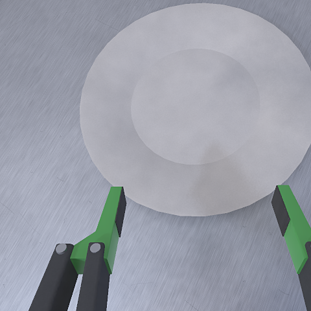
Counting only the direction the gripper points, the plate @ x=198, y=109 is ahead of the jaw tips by 11.3cm.
